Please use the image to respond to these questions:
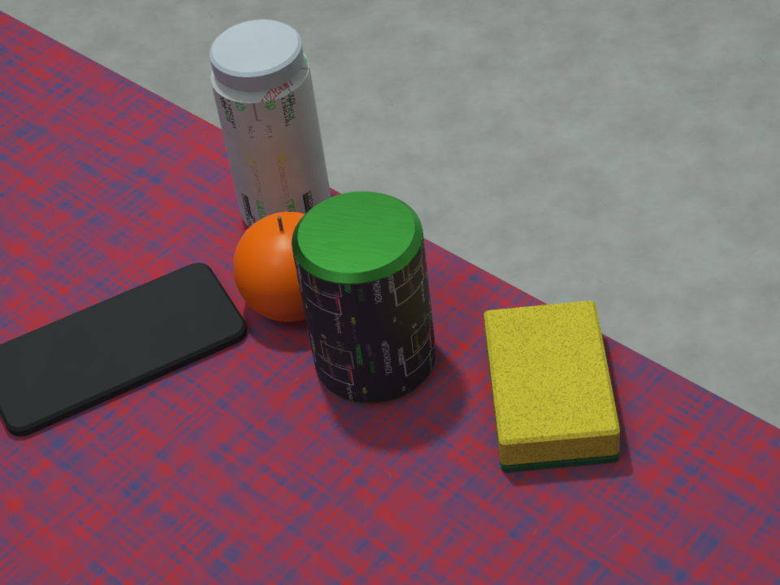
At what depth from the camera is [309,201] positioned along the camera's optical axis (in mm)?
998

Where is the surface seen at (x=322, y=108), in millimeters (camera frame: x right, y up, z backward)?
(-93, 256, -2129)

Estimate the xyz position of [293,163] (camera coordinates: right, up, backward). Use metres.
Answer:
(-0.061, 0.082, -0.971)

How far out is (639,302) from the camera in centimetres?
181.9

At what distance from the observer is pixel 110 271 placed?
3.319 ft

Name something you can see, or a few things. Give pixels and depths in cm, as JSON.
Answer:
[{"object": "can", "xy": [366, 296], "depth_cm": 84.1}, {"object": "phone", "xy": [114, 347], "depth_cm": 95.2}]

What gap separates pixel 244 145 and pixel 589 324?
0.243 m

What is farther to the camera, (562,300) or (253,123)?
(562,300)

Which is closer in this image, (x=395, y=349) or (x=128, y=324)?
(x=395, y=349)

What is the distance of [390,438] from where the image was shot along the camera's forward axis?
89.2 cm

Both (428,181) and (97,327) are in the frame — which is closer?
(97,327)

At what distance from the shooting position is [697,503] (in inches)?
33.07

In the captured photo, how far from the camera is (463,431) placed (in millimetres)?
891

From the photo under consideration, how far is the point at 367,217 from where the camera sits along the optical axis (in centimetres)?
86.3

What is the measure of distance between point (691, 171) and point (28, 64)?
1.032 meters

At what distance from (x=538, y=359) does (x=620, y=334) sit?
0.919 metres

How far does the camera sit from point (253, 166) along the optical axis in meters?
0.970

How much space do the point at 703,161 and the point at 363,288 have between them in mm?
1230
